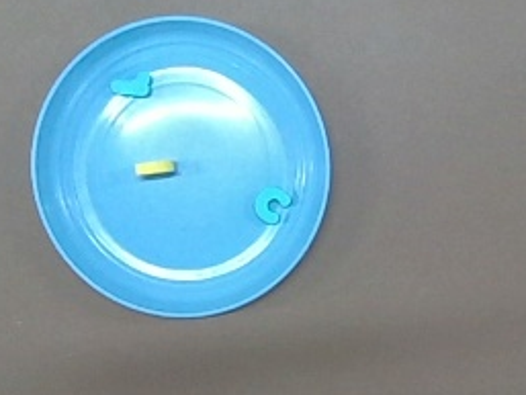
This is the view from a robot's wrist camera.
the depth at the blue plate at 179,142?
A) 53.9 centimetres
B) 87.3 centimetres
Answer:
A
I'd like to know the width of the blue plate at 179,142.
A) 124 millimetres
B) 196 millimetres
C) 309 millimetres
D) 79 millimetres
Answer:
B
